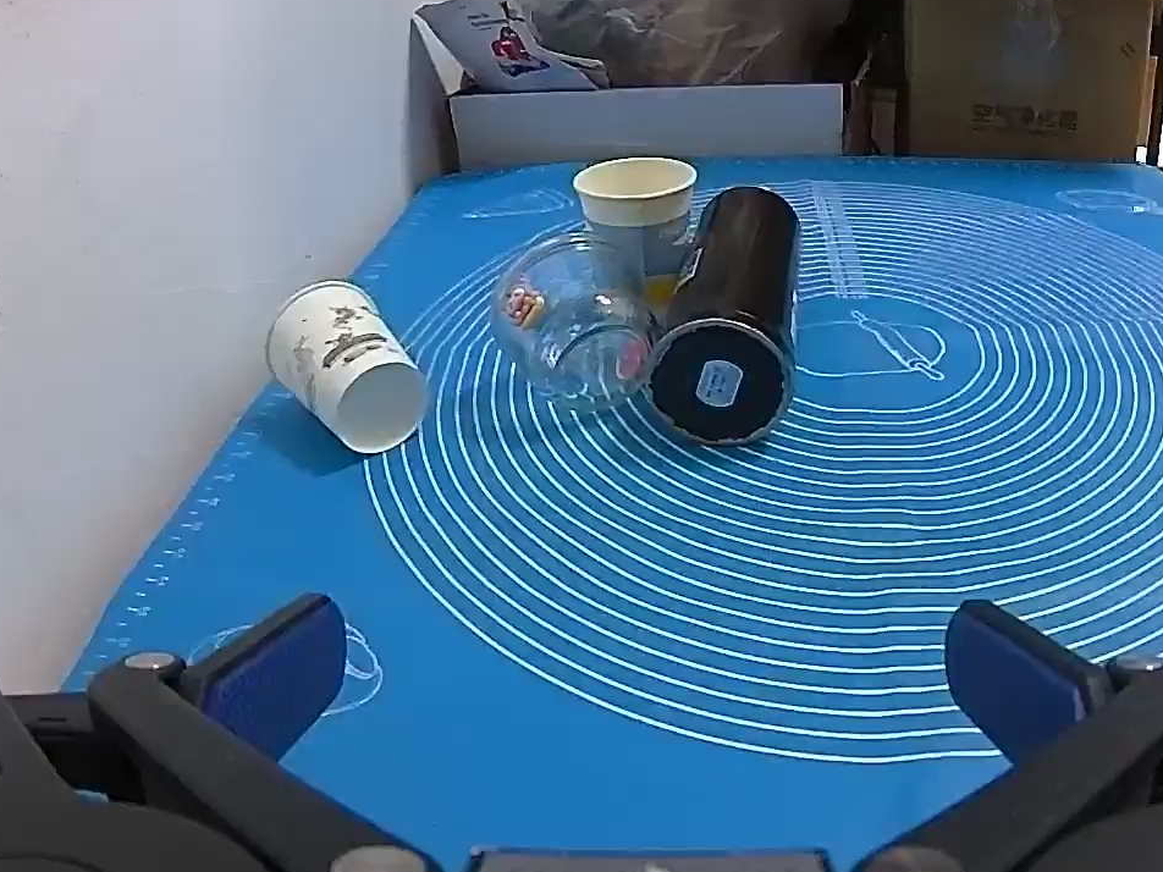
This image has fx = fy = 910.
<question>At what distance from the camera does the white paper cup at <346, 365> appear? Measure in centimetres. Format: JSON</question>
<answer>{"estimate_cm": 42.0}</answer>
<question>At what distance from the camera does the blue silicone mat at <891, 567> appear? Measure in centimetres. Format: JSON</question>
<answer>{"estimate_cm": 35.7}</answer>
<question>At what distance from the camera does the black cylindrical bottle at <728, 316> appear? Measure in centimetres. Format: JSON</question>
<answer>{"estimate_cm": 40.8}</answer>
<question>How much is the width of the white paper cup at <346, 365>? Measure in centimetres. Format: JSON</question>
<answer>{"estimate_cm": 5.8}</answer>
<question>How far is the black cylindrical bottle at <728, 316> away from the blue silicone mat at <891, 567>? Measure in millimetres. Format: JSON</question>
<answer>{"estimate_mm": 132}</answer>
